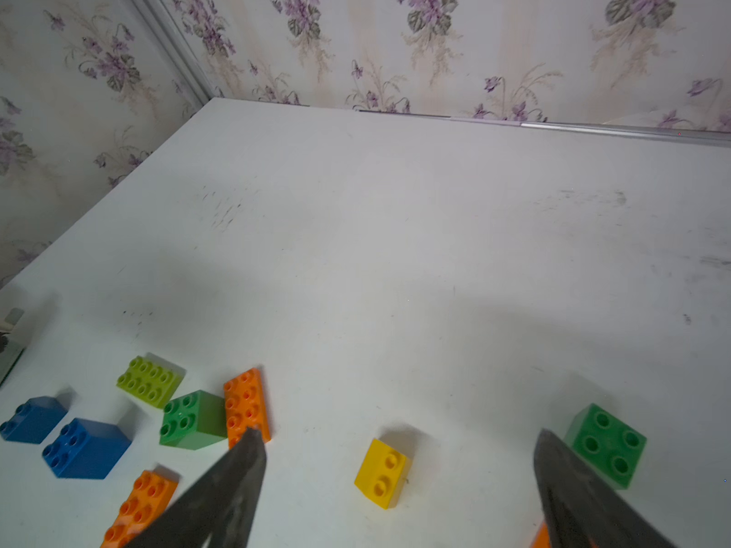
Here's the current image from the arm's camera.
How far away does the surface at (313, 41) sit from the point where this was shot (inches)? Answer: 20.2 in
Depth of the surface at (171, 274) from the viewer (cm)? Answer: 41.4 cm
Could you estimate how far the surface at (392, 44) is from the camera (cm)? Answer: 45.9 cm
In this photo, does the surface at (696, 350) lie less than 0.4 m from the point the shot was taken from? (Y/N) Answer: Y
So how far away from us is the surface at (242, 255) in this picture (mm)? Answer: 401 mm
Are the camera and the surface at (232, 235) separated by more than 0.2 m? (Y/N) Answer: Y
